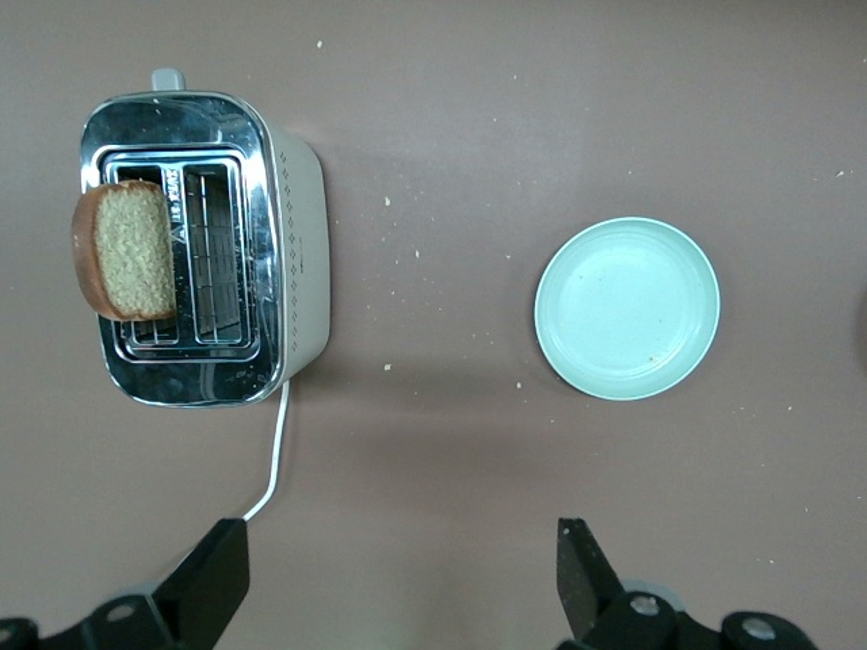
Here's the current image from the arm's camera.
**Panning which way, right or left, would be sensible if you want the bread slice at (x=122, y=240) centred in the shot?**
left

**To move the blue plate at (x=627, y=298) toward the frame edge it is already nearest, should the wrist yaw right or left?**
left

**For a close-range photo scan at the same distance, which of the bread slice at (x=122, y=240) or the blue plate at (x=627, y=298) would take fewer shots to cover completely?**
the bread slice

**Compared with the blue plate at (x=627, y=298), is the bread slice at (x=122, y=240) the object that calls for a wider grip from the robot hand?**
no

